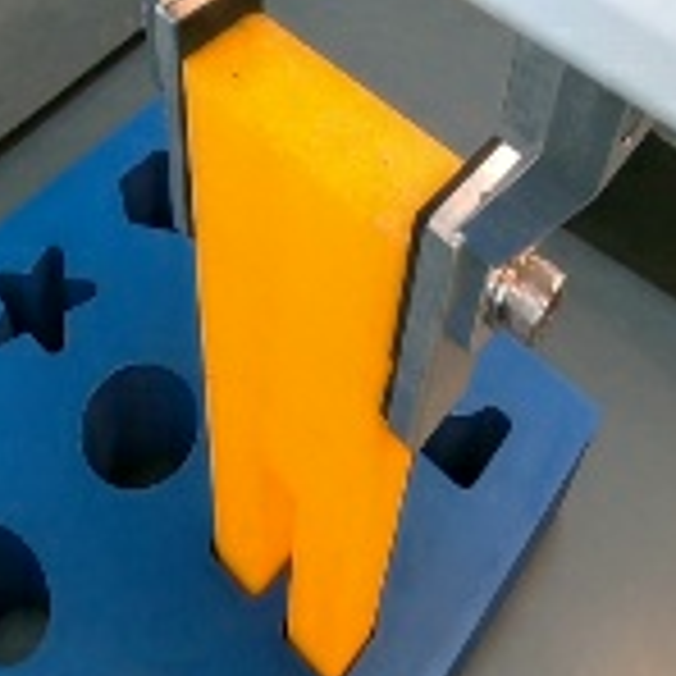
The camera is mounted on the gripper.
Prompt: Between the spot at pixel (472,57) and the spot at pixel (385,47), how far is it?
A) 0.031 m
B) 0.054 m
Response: B)

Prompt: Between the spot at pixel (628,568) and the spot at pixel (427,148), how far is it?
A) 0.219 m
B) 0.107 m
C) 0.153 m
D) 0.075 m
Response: A)

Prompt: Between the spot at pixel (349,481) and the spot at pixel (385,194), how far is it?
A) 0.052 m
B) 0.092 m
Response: A)

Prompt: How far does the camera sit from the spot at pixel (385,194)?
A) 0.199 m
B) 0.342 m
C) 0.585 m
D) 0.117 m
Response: D)

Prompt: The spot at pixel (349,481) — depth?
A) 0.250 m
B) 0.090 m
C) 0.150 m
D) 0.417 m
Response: C)

